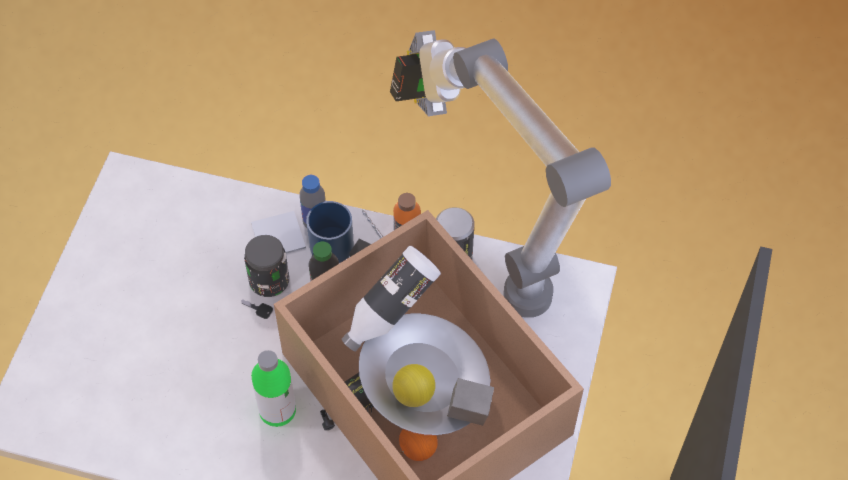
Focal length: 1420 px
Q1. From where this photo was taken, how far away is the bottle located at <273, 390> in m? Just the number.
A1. 2.19

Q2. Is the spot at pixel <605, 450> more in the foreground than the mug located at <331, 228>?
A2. no

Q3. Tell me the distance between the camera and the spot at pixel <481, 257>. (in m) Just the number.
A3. 2.47

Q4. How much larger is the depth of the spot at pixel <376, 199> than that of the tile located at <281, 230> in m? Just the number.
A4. 1.04

